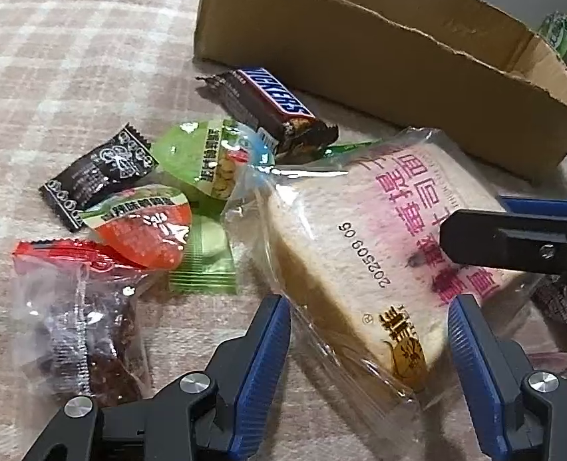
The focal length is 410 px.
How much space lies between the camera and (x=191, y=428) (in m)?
0.070

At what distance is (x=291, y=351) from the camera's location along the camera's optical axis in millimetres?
138

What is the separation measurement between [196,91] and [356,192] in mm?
126

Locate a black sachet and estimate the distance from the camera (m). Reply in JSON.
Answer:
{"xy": [102, 171], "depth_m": 0.155}

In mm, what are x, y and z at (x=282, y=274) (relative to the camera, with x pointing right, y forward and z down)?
(0, 125, 13)

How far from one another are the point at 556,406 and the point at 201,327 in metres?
0.109

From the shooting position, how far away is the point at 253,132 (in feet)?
0.585

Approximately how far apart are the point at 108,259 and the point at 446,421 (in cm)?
13.0

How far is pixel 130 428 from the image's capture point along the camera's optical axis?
74 millimetres

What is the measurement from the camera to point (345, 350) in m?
0.112

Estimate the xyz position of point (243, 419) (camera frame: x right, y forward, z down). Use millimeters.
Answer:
(-9, 76, 38)

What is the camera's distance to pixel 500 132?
0.216 m

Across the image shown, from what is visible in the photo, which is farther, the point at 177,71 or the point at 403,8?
the point at 403,8

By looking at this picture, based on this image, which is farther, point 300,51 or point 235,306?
point 300,51

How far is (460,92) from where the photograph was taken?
202mm

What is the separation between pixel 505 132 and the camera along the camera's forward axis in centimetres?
21.5

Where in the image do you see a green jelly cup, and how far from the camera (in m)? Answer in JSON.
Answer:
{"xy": [203, 155], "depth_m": 0.161}

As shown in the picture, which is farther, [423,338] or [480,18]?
[480,18]

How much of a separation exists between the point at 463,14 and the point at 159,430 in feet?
1.242
